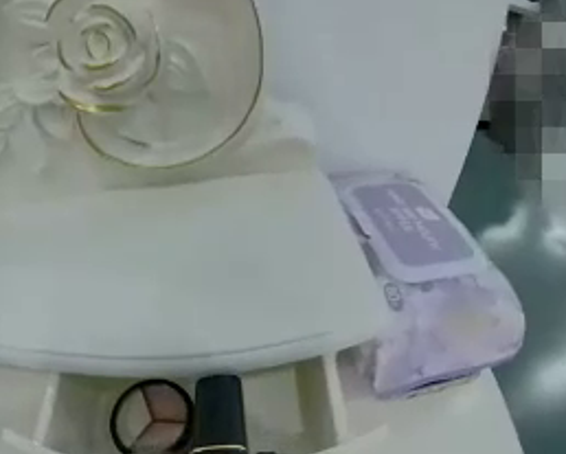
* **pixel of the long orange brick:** No long orange brick in view
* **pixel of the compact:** (150, 420)
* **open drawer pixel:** (312, 400)
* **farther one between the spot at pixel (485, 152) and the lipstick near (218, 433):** spot at pixel (485, 152)
